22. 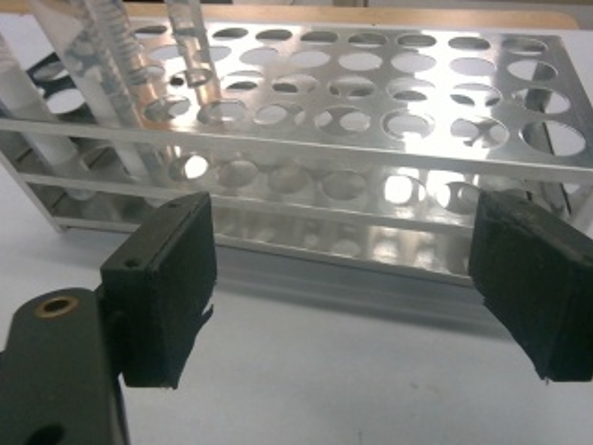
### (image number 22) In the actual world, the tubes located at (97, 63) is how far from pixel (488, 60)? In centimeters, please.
15.6cm

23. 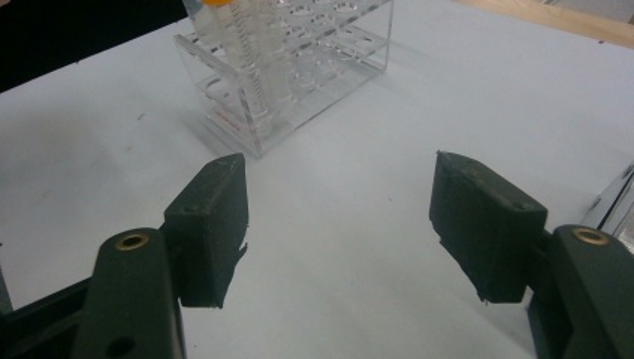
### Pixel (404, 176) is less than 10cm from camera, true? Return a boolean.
False

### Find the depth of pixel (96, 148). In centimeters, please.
27.4cm

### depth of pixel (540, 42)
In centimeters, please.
32.0cm

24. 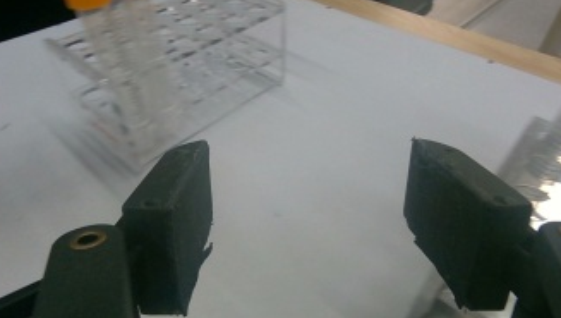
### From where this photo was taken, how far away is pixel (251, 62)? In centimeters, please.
31.2cm

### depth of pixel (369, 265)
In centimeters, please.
21.0cm

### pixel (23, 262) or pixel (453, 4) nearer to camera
Pixel (23, 262)

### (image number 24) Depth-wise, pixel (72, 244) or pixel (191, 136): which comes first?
Pixel (72, 244)

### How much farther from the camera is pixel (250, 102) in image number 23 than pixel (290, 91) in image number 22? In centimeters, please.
5.8cm

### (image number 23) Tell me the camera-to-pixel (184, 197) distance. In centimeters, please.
7.6cm

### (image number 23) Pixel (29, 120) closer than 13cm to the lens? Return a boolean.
False

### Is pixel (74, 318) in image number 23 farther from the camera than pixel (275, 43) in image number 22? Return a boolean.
False

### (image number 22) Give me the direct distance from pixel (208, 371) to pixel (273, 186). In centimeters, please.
7.9cm

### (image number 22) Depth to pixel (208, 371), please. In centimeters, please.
16.3cm

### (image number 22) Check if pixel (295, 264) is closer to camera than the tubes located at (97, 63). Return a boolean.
False

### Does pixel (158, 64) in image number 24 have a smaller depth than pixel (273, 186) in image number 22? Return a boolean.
False

